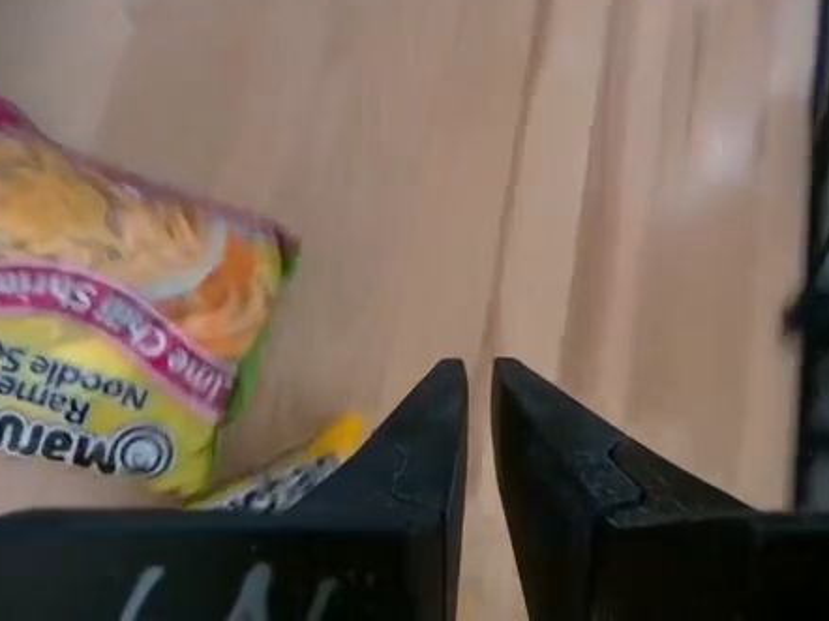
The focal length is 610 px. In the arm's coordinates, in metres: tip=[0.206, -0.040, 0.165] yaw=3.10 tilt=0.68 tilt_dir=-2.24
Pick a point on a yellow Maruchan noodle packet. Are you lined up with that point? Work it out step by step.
Yellow Maruchan noodle packet: pixel (44, 319)
Spot straight below the gripper: (283, 400)
Gap right in the image ≈ -0.088 m
Gap up in the image ≈ 0.026 m
Image right, in the arm's axes = (cos(yaw), sin(yaw)) = (cos(3.10), sin(3.10)) = (-0.999, 0.042)
Image up, in the arm's axes = (-sin(yaw), cos(yaw)) = (-0.042, -0.999)
Move = gap right * image right + gap up * image up = -0.088 * (-0.999, 0.042) + 0.026 * (-0.042, -0.999) = (0.087, -0.030) m
Goal = tip + move = (0.206, -0.040) + (0.087, -0.030) = (0.293, -0.070) m
Distance to move = sqrt(0.087^2 + (-0.030)^2) = 0.092 m
Lined up (within 0.02 m)? 0.092 >= 0.02, so no
